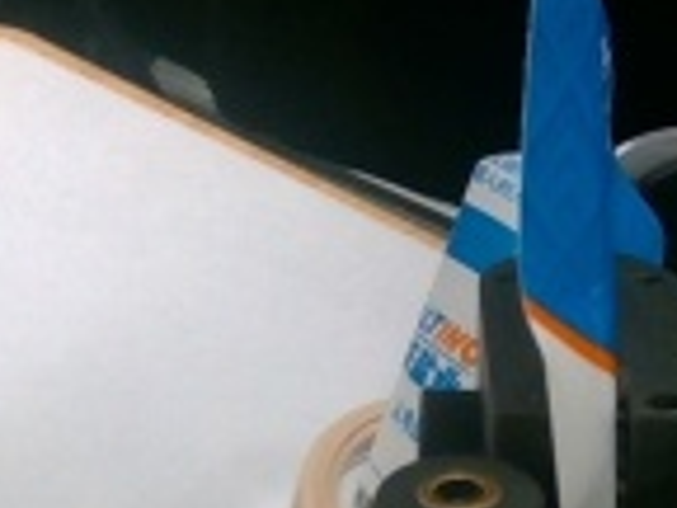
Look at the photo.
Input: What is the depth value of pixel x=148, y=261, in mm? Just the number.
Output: 462
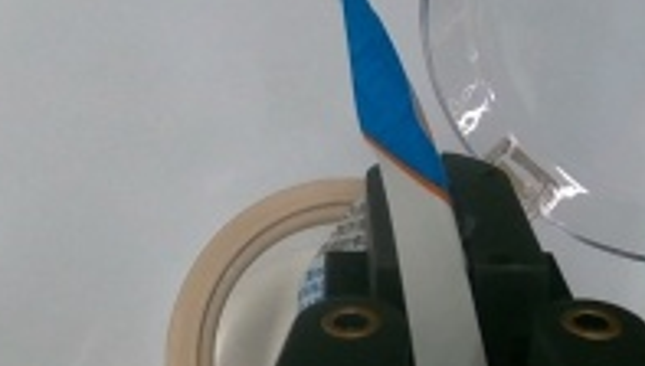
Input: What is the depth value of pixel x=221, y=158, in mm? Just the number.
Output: 259
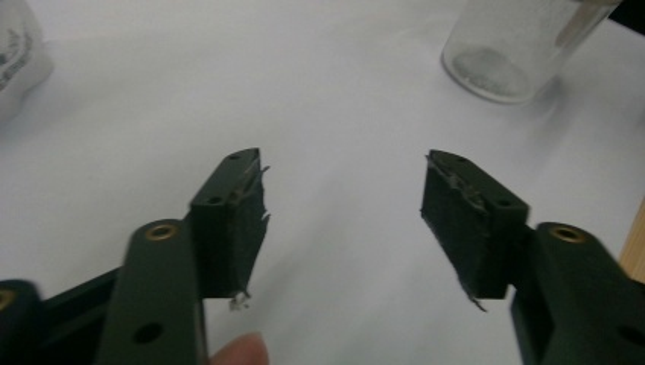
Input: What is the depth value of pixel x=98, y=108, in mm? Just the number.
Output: 175
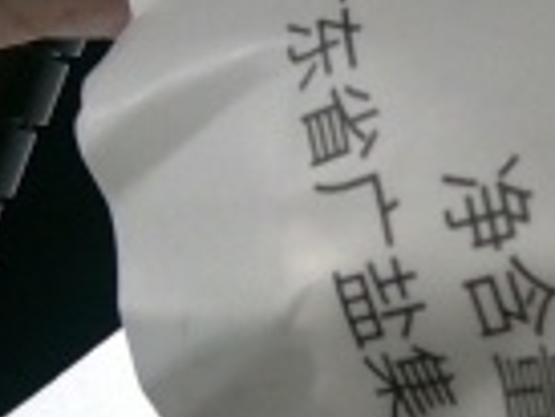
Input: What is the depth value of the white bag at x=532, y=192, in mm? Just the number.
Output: 64
